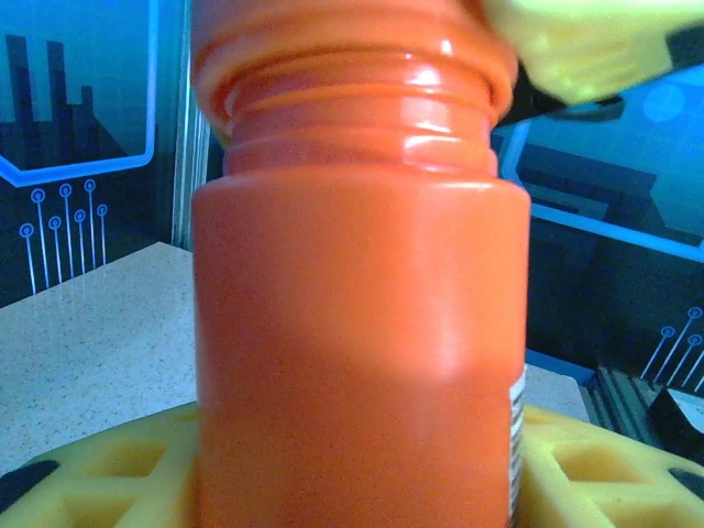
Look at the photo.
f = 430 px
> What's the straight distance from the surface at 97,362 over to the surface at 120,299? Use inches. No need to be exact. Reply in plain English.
I'd say 5 inches.
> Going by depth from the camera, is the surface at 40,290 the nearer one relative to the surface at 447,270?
no
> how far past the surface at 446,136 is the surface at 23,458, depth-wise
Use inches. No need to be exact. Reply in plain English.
About 11 inches.
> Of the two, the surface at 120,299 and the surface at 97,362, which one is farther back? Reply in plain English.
The surface at 120,299 is farther.
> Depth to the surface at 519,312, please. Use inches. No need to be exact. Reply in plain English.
It's roughly 2 inches from the lens.
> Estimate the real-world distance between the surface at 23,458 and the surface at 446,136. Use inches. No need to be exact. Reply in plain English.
approx 17 inches
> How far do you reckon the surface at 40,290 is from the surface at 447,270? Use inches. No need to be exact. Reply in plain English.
roughly 25 inches
